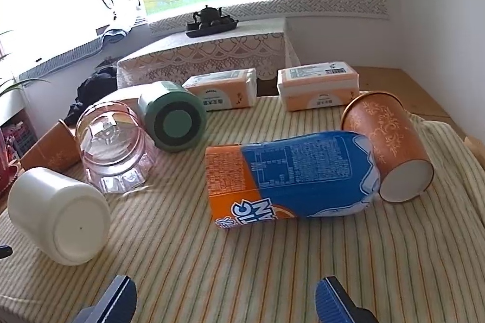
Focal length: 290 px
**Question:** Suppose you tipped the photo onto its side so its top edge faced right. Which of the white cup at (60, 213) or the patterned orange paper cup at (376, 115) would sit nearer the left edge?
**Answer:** The white cup

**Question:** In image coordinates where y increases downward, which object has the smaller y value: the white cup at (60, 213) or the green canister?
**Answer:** The green canister

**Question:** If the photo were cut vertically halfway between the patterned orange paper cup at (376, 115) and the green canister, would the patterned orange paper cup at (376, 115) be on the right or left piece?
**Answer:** Right

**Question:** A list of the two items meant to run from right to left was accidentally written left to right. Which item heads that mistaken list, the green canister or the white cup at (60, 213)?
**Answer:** The white cup

